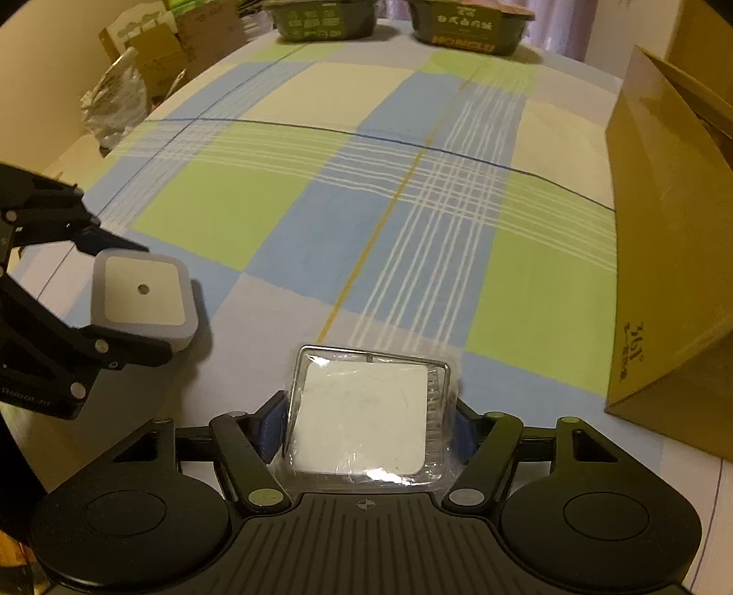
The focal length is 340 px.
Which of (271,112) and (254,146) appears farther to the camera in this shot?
(271,112)

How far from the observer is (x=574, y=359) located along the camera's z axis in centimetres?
17.0

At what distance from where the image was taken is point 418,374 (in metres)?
0.131

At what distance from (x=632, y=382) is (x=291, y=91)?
43.0cm

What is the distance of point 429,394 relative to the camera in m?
0.125

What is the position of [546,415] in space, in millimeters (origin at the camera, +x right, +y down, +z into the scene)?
(95, 54, 157)

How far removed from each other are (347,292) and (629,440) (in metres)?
0.191

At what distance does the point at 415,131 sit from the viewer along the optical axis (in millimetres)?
280

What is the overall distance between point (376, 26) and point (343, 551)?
2.328 feet

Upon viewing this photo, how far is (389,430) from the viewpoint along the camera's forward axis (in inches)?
4.55

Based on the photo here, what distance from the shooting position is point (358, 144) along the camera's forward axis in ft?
0.900

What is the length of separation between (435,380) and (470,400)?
4.8cm

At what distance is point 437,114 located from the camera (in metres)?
0.295

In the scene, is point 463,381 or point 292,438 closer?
point 292,438

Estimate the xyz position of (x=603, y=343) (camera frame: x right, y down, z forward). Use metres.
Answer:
(0.146, 0.018, 0.173)

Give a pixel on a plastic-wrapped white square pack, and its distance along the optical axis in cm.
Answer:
(367, 422), 11.9 cm

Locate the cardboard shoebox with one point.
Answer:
[678,284]

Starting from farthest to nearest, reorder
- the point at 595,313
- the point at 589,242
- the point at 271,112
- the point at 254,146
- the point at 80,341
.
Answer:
the point at 271,112, the point at 254,146, the point at 589,242, the point at 595,313, the point at 80,341

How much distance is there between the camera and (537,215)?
8.84 inches
